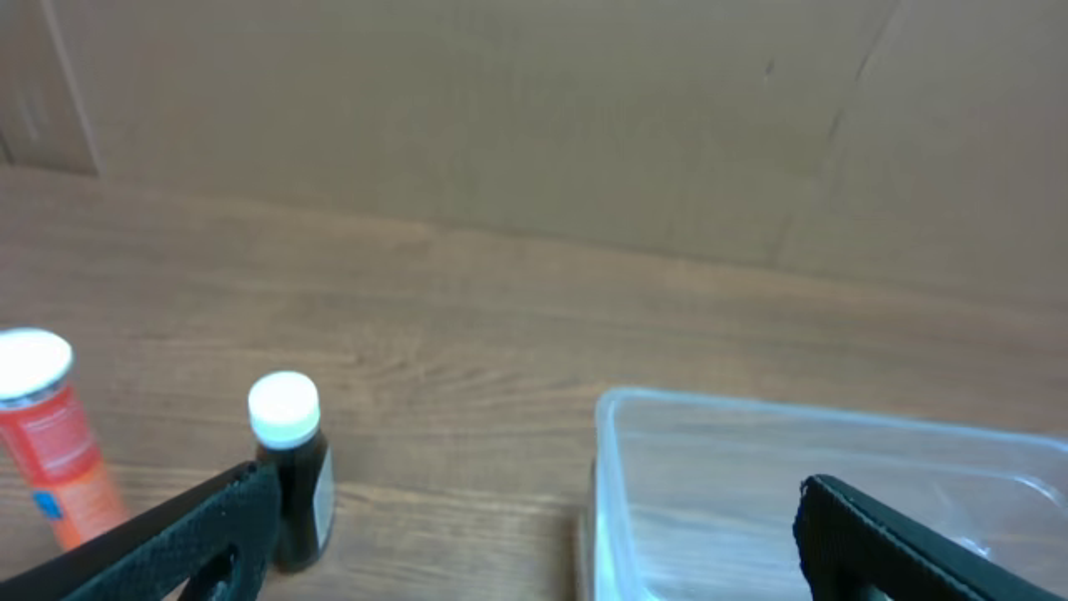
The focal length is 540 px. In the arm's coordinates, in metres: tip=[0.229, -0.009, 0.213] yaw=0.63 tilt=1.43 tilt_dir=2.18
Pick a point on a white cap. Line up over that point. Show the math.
White cap: at (284, 394)
Spot straight below the gripper: below the image
Gap right in the image ≈ -0.099 m
Gap up in the image ≈ 0.126 m
Image right, in the arm's axes = (cos(yaw), sin(yaw)) = (cos(0.63), sin(0.63)) = (0.808, 0.589)
Image up, in the arm's axes = (-sin(yaw), cos(yaw)) = (-0.589, 0.808)
Move = gap right * image right + gap up * image up = -0.099 * (0.808, 0.589) + 0.126 * (-0.589, 0.808) = (-0.154, 0.043) m
Target = tip + move = (0.229, -0.009) + (-0.154, 0.043) = (0.075, 0.034) m
Length of the move = sqrt((-0.154)^2 + 0.043^2) = 0.160 m
Already lined up (within 0.02 m)? 0.160 >= 0.02, so no
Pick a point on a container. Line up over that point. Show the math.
Container: at (706, 458)
Spot straight below the gripper: below the image
Gap right in the image ≈ 0.143 m
Gap up in the image ≈ 0.168 m
Image right, in the arm's axes = (cos(yaw), sin(yaw)) = (cos(0.63), sin(0.63)) = (0.808, 0.589)
Image up, in the arm's axes = (-sin(yaw), cos(yaw)) = (-0.589, 0.808)
Move = gap right * image right + gap up * image up = 0.143 * (0.808, 0.589) + 0.168 * (-0.589, 0.808) = (0.017, 0.220) m
Target = tip + move = (0.229, -0.009) + (0.017, 0.220) = (0.246, 0.211) m
Length of the move = sqrt(0.017^2 + 0.220^2) = 0.221 m
Already lined up (within 0.02 m)? 0.221 >= 0.02, so no
